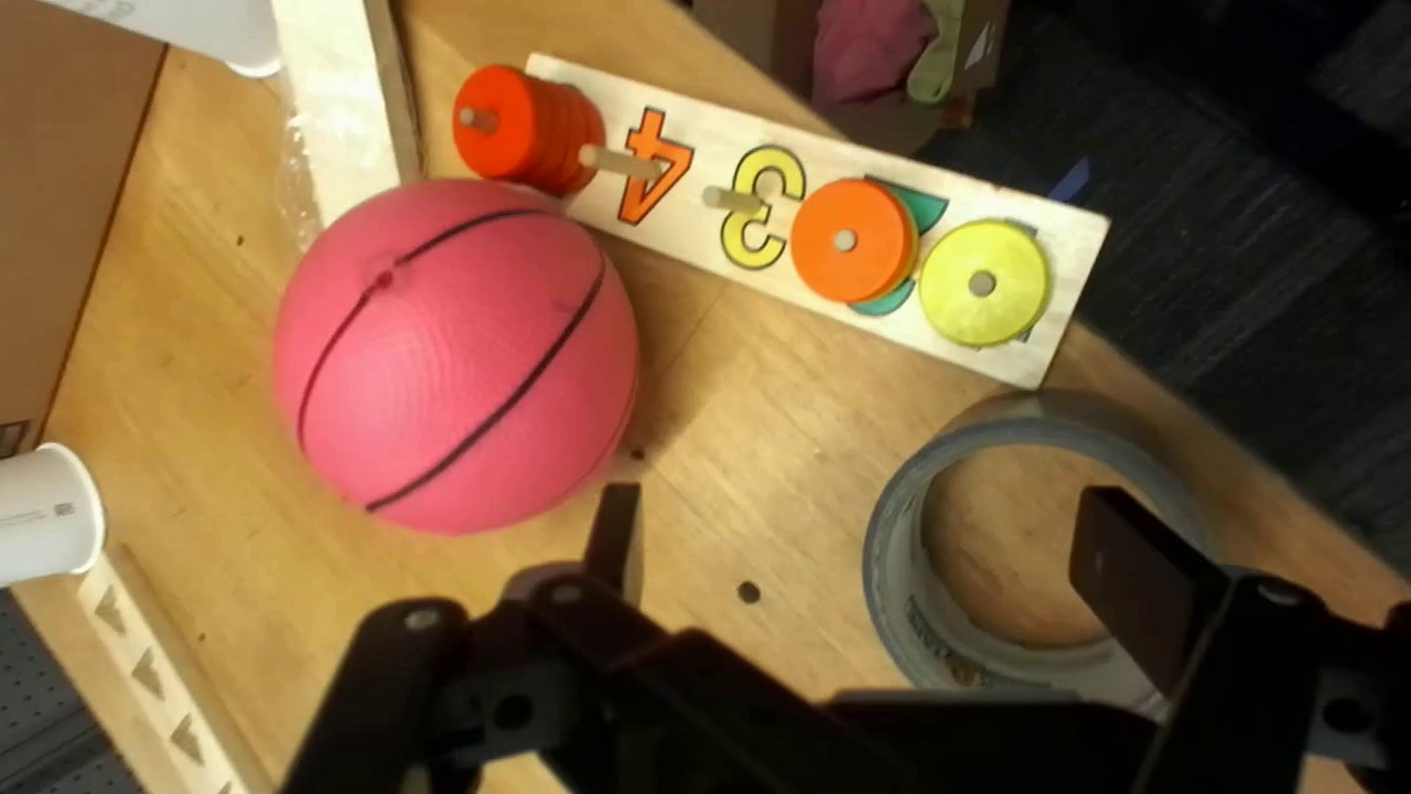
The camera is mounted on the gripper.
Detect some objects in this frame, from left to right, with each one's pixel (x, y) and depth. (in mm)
1. white cup: [52, 517], 500 mm
2. cardboard box: [75, 89], 399 mm
3. pale wooden block: [206, 749], 483 mm
4. pale wooden block: [345, 72], 338 mm
5. pink ball: [451, 356], 226 mm
6. orange disc: [517, 142], 265 mm
7. orange disc: [542, 175], 282 mm
8. orange disc: [572, 136], 281 mm
9. orange disc: [595, 129], 293 mm
10. pale wooden block: [679, 226], 290 mm
11. orange disc: [851, 240], 241 mm
12. pink cloth: [864, 50], 1022 mm
13. gray duct tape roll: [917, 619], 250 mm
14. yellow disc: [987, 282], 235 mm
15. wooden number peg board: [988, 279], 234 mm

